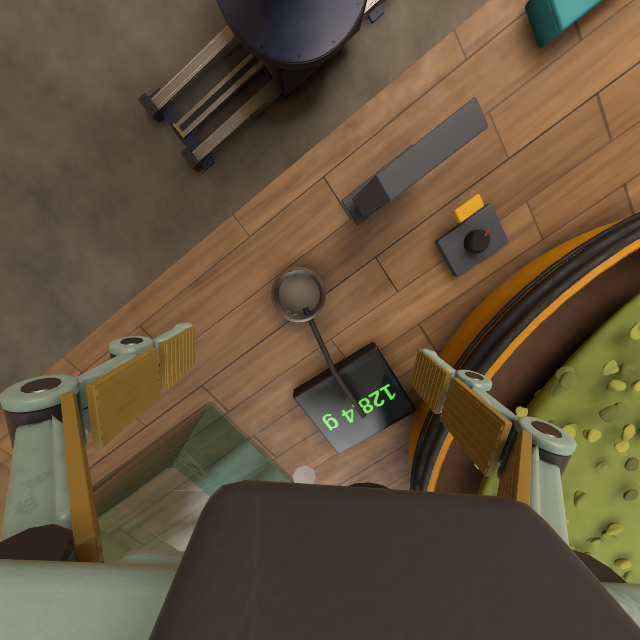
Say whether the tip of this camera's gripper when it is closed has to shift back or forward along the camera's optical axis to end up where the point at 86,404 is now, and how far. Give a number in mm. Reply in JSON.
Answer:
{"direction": "back", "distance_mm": 90}

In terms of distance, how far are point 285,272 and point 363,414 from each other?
34.3 centimetres

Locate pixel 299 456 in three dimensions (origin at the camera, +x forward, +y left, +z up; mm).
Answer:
(647, 53, -353)

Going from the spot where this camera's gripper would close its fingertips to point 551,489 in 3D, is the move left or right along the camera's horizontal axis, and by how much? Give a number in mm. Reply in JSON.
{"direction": "right", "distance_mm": 95}

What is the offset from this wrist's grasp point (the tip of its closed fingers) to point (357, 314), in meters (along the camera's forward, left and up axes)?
(0.342, -0.091, 0.040)

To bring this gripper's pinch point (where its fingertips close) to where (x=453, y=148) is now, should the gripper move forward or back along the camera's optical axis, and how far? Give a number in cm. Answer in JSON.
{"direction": "forward", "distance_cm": 9.0}

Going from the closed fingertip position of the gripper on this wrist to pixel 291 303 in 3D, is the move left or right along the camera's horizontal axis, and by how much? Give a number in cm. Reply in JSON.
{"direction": "left", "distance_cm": 5.0}

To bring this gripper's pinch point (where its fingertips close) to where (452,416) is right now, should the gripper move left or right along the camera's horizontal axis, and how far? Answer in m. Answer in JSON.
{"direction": "right", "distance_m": 0.091}

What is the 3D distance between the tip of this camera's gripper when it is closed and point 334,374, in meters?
0.34

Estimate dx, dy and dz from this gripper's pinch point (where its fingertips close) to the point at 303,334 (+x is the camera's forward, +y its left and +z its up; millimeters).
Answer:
(348, 27, -4)

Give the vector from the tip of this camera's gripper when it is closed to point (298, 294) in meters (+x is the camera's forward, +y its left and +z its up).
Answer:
(0.313, 0.035, 0.081)

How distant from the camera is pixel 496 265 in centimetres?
53.1

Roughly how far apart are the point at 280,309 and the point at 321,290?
3.61 inches

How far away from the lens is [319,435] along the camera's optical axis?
63.1 cm

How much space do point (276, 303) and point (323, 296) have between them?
0.316 ft

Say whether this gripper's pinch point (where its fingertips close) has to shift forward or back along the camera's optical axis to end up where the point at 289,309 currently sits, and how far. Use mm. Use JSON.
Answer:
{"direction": "forward", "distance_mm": 319}

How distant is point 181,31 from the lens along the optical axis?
0.97 meters

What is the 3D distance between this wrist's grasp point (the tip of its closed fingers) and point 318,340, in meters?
0.32

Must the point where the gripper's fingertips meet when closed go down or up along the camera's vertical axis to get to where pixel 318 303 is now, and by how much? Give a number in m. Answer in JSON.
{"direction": "up", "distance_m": 0.062}

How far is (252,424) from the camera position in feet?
2.00
